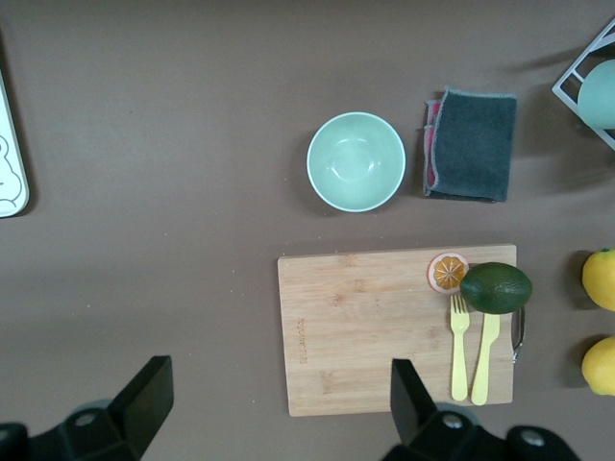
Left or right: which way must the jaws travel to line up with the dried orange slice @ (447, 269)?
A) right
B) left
A)
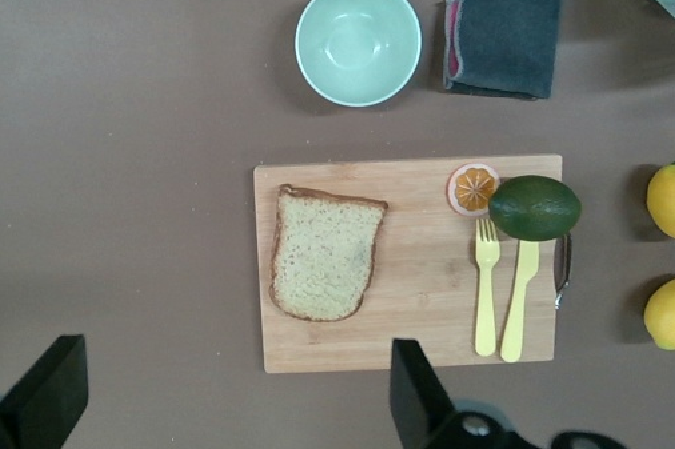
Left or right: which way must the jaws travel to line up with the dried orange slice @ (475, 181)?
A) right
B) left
A)
